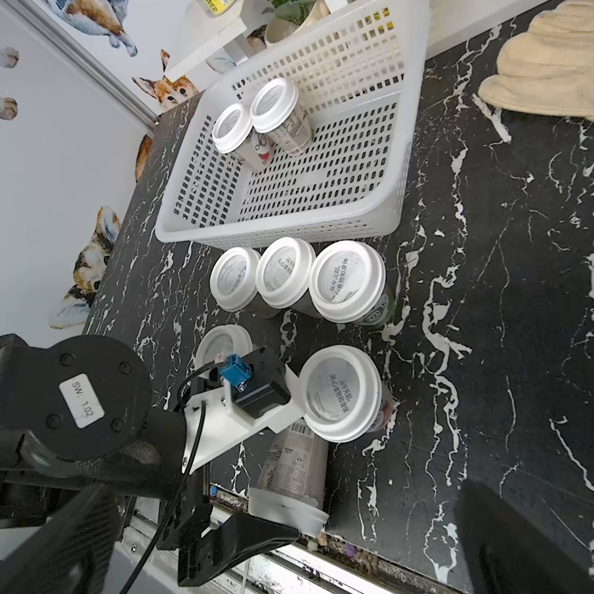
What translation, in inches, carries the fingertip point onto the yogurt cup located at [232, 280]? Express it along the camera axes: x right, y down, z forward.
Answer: [-2.5, -2.6, 12.8]
